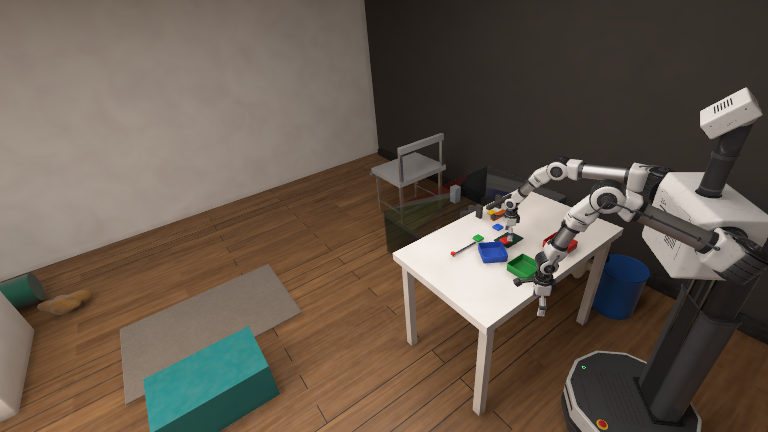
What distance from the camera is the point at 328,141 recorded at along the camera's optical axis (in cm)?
490.4

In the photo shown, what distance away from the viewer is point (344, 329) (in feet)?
8.63

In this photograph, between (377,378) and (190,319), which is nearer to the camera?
(377,378)

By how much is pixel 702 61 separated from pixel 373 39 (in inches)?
134.31

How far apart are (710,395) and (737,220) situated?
1.58m

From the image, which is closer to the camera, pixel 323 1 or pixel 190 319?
pixel 190 319

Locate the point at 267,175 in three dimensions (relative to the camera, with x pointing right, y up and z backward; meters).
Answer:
(-1.479, 0.514, -4.598)

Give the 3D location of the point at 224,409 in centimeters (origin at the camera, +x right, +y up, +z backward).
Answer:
(-89.5, -108.6, -203.2)

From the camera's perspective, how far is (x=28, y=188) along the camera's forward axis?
130.83 inches

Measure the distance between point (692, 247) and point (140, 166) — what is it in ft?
14.49

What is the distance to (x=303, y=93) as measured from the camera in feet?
14.58

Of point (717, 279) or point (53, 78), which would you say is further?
point (53, 78)

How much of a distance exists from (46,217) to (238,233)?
5.732 ft

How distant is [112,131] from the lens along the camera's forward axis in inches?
138.27

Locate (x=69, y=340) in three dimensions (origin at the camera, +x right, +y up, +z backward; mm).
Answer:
(-2400, -950, -2763)

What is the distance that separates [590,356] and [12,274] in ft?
16.32

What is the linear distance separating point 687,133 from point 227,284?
353.4 centimetres

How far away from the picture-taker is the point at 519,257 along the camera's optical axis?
1.91 m

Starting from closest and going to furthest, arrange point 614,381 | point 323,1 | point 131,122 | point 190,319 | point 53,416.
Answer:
point 614,381, point 53,416, point 190,319, point 131,122, point 323,1

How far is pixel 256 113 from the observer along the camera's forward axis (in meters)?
4.22

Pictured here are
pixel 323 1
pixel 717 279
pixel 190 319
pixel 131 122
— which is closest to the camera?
pixel 717 279

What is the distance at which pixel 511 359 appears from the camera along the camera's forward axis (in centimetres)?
231.1

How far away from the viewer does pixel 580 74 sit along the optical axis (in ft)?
8.67
